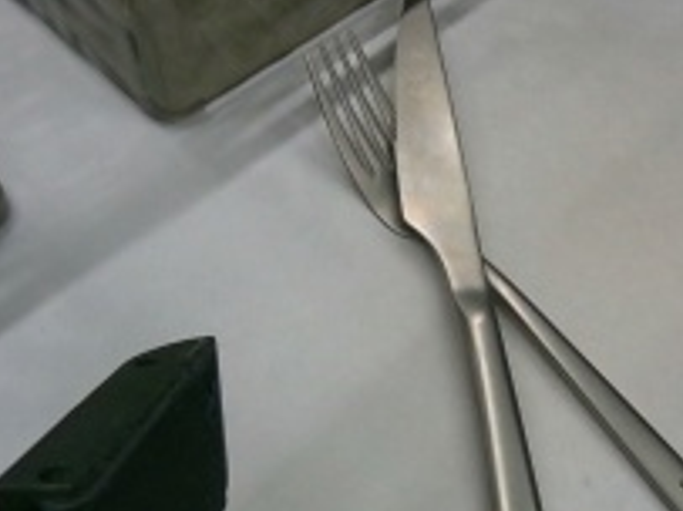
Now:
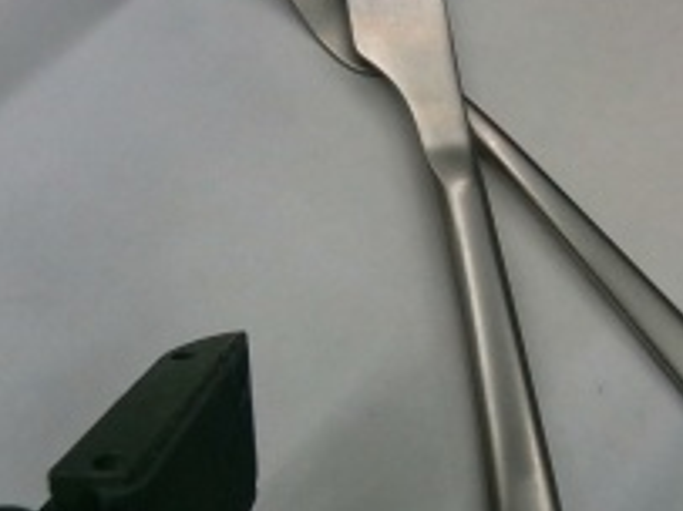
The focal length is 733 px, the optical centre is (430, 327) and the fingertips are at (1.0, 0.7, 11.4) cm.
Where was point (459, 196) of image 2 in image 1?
[478, 325]
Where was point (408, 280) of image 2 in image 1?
[437, 388]
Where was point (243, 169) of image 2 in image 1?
[313, 300]
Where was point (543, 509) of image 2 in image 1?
out of view
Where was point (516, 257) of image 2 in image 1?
[522, 377]
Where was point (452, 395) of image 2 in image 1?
[468, 477]
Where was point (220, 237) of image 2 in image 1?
[292, 347]
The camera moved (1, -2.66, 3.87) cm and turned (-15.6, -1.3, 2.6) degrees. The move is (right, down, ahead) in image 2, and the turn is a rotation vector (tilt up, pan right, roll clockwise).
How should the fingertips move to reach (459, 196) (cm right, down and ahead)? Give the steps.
In image 1: (478, 325)
Lens distortion: small
With the camera's turn undone = (478, 325) rotated by (15.6, 1.3, -2.6) degrees = (492, 117)
Parallax in y = 117 - 196 = -79 px
Pixels from centre = 117 - 327 = -210 px
Depth = (focal length * move down - pixels from centre * move ahead) / parallax = (733 * (-2.66) - (-210) * 3.87) / (-79) = (-1949.78 - (-812.7)) / (-79) = -1137.08 / (-79) = 14.4 cm
Right of the camera = (x - centre x) * depth / focal length = (459 - 430) * 14.4 / 733 = 0.6 cm
Down from the camera = (y - centre y) * depth / focal length = (196 - 327) * 14.4 / 733 = -2.6 cm
Offset = (right, down, depth) - fingertips = (0.6, -2.6, 14.4) - (1.0, 0.7, 11.4) = (-0.4, -3.3, 3.0) cm
Would closing now pinch that exact spot? no
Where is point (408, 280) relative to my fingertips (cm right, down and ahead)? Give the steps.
In image 1: (437, 388)
Lens distortion: small
With the camera's turn undone = (437, 388) rotated by (15.6, 1.3, -2.6) degrees = (452, 186)
Parallax in y = 186 - 280 = -94 px
Pixels from centre = 186 - 327 = -141 px
Depth = (focal length * move down - pixels from centre * move ahead) / parallax = (733 * (-2.66) - (-141) * 3.87) / (-94) = (-1949.78 - (-545.67)) / (-94) = -1404.11 / (-94) = 14.9 cm
Right of the camera = (x - centre x) * depth / focal length = (408 - 430) * 14.9 / 733 = -0.4 cm
Down from the camera = (y - centre y) * depth / focal length = (280 - 327) * 14.9 / 733 = -1.0 cm
Offset = (right, down, depth) - fingertips = (-0.4, -1.0, 14.9) - (1.0, 0.7, 11.4) = (-1.4, -1.7, 3.5) cm
Would closing now pinch that exact spot? no
